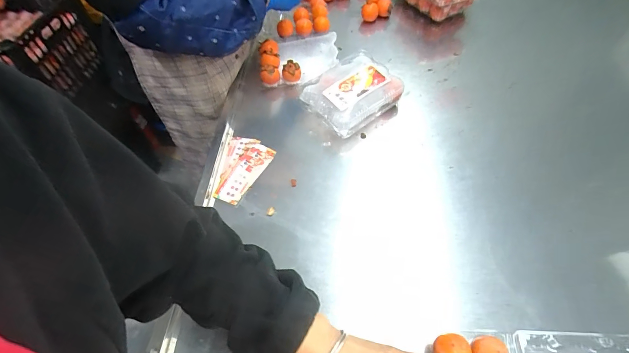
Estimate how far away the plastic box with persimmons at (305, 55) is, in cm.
77.1
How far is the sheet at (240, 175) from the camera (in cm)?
62.7
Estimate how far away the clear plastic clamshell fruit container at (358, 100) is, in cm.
69.5
